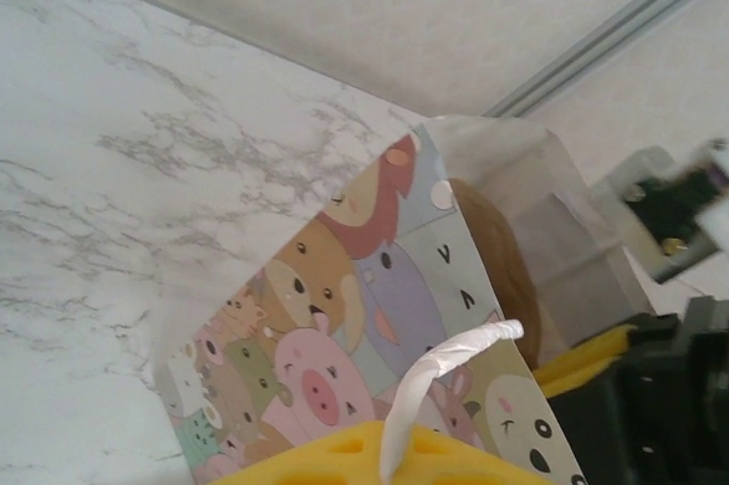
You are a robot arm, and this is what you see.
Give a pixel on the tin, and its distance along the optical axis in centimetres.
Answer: Not in this picture.
